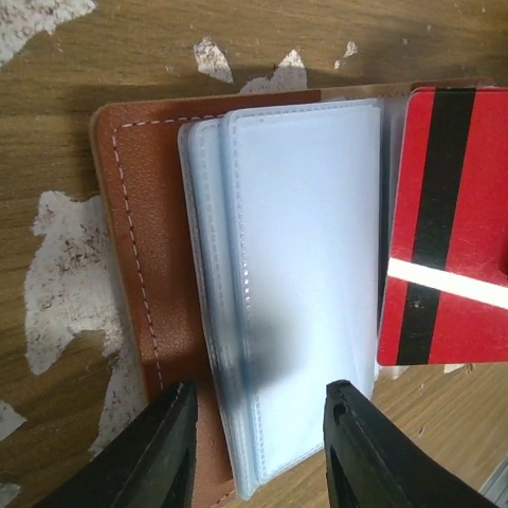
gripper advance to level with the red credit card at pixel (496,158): 1.7 inches
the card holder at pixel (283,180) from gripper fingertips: 2.0 inches
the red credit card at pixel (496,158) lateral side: right
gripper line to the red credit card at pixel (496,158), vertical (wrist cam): up 1.9 inches
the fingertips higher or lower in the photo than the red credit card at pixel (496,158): lower
